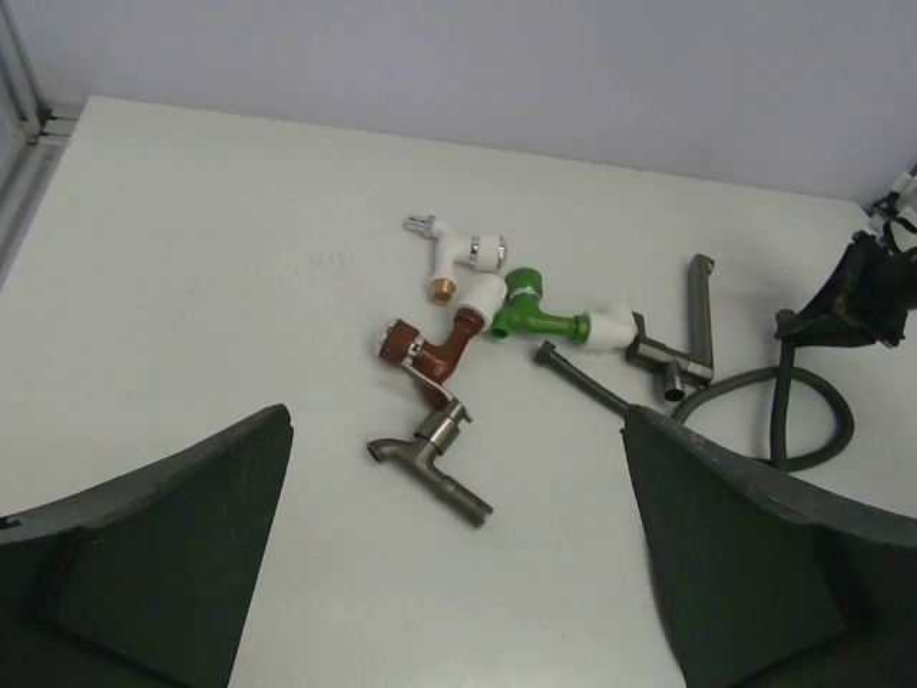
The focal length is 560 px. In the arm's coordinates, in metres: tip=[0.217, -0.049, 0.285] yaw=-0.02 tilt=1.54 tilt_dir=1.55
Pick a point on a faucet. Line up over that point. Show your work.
Faucet: pixel (434, 436)
Going straight down, the gripper lands at: (359, 631)
Error right in the picture ≈ 0.040 m
Error up in the picture ≈ 0.135 m
Picture right, in the arm's axes = (cos(yaw), sin(yaw)) = (cos(-0.02), sin(-0.02)) = (1.000, -0.020)
Picture up, in the arm's axes = (-sin(yaw), cos(yaw)) = (0.020, 1.000)
Move = error right × picture right + error up × picture up = 0.040 × (1.000, -0.020) + 0.135 × (0.020, 1.000) = (0.043, 0.134) m
Goal = tip + move = (0.217, -0.049) + (0.043, 0.134) = (0.260, 0.085) m
Distance to move = √(0.043² + 0.134²) = 0.141 m
Already lined up (within 0.02 m)? 0.141 ≥ 0.02, so no
